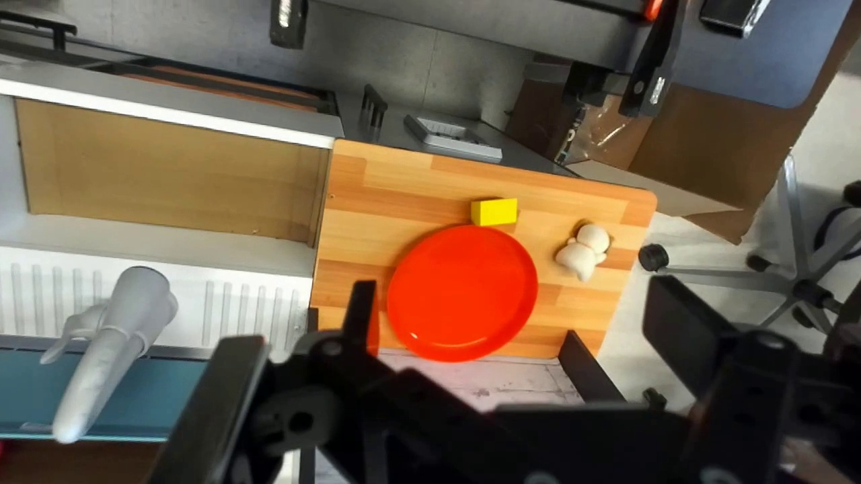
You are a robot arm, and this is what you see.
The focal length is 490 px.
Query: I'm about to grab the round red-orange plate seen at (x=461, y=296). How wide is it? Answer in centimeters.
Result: 18.4
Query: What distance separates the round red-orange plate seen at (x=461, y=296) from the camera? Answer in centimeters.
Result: 60.1
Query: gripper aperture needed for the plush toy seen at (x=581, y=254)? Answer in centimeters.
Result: 6.3
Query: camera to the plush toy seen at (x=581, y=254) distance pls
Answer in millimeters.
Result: 592
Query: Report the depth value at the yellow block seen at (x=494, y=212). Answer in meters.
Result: 0.547
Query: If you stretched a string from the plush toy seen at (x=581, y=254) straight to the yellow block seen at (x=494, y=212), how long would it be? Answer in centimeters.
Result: 12.8
